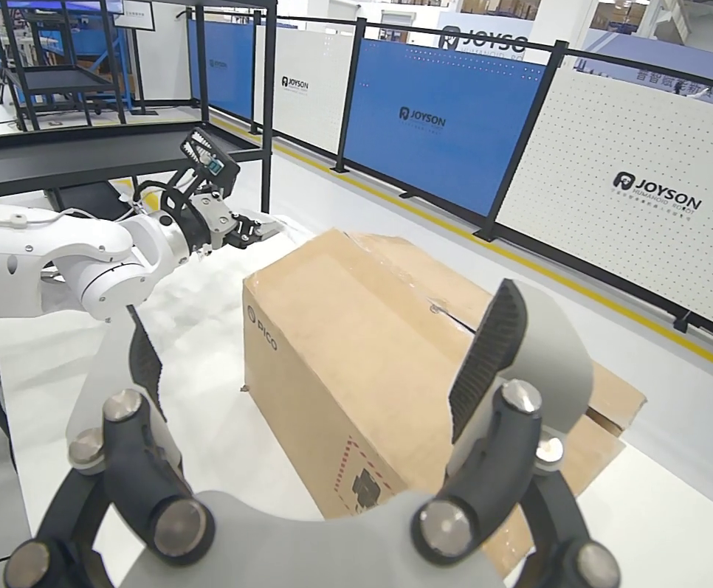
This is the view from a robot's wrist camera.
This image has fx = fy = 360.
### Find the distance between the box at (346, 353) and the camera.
0.9 ft

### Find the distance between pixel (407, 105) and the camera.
8.6 ft

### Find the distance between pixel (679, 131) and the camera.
5.6 ft

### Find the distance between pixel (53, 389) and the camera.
1.3 ft

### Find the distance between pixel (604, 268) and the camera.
7.2 ft

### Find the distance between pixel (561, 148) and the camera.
6.9 ft

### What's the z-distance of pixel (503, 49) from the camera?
7.0 ft

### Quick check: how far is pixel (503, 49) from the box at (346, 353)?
8.5 ft

